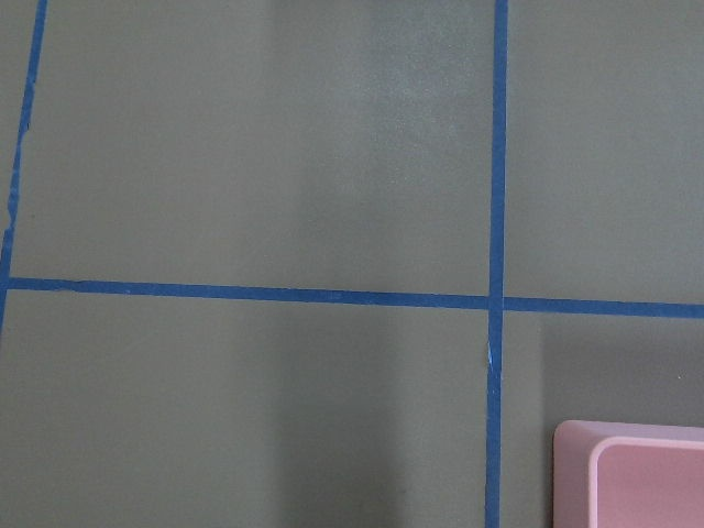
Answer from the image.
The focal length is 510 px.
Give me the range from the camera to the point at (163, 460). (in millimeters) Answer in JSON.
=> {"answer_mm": 392}
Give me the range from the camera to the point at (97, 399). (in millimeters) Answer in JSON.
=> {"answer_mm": 404}
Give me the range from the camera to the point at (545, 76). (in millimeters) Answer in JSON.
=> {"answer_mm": 397}
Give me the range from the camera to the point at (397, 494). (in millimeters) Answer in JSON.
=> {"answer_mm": 371}
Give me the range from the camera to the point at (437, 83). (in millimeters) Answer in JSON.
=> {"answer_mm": 406}
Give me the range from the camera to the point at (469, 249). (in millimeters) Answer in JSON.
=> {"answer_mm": 387}
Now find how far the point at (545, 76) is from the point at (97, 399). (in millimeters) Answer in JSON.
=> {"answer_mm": 436}
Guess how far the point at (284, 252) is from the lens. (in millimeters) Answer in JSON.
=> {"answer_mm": 402}
